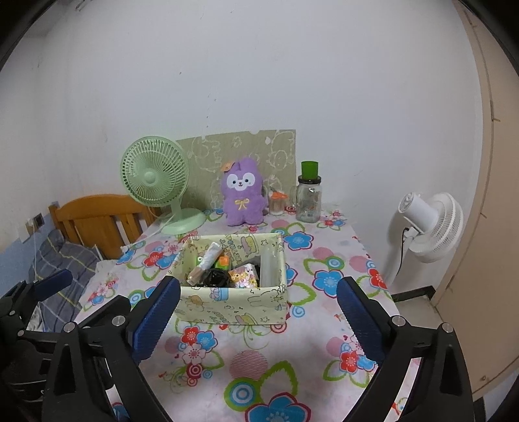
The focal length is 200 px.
### Any idea how wide the purple plush bunny is? Use centimetres.
12.5

### Compute the depth of the green lid in camera coordinates. Use centimetres.
54.9

### Given the pale yellow cartoon-print fabric box and the purple plush bunny, return the one farther from the camera.
purple plush bunny

